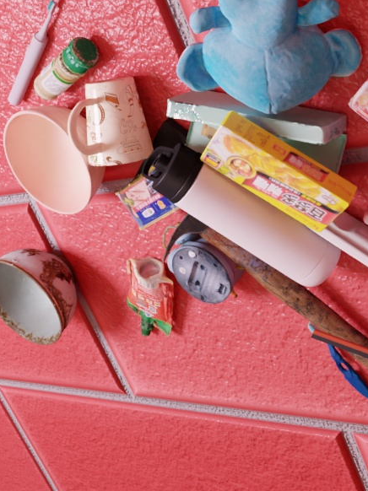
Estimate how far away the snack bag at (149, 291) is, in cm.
113.1
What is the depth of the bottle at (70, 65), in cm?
97.6
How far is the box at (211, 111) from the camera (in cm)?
84.2
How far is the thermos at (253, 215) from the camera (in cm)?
88.3
